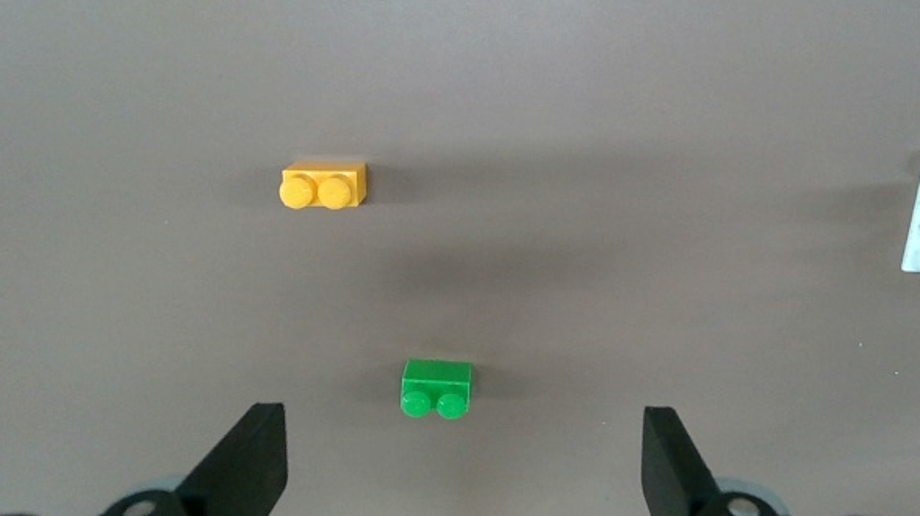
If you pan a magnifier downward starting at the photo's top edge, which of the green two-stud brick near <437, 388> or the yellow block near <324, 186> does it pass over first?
the yellow block
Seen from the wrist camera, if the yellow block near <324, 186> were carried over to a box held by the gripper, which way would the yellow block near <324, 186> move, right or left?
right
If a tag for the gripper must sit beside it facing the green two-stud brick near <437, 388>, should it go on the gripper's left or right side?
left
